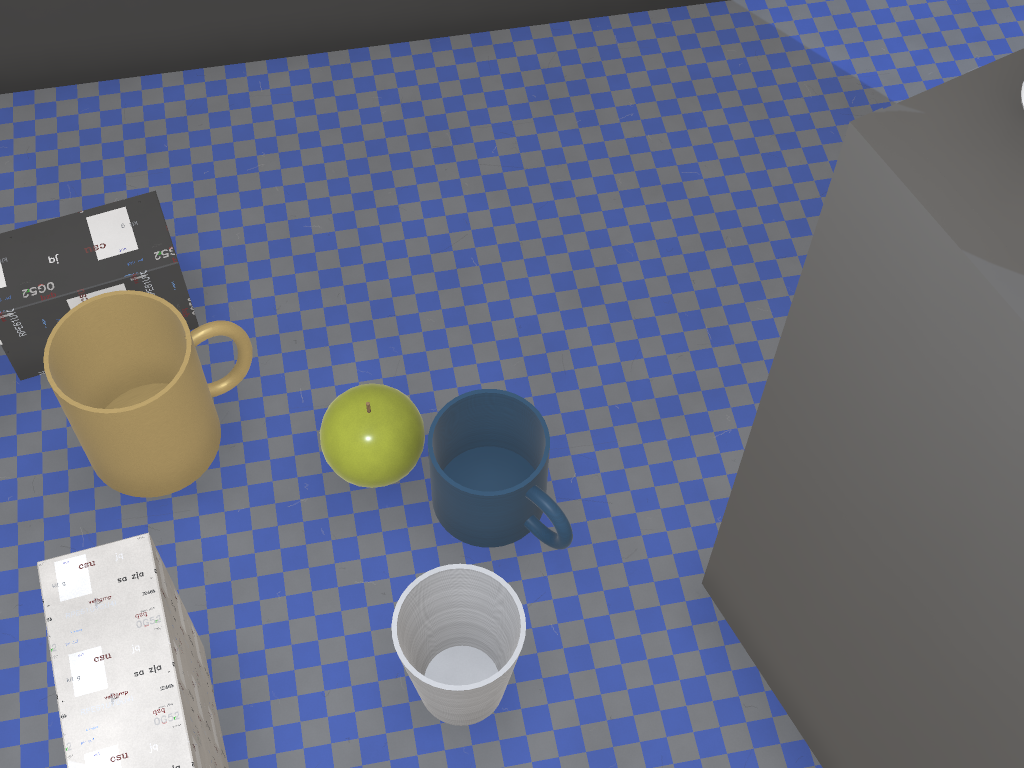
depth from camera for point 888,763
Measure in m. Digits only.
0.776

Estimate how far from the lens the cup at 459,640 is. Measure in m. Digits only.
0.900

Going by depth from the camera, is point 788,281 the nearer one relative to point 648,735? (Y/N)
N

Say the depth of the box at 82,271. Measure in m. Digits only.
0.960

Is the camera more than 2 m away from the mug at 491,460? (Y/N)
N

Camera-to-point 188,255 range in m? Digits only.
1.068

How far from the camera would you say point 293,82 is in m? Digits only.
1.160

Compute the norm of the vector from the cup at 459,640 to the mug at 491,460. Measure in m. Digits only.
0.135

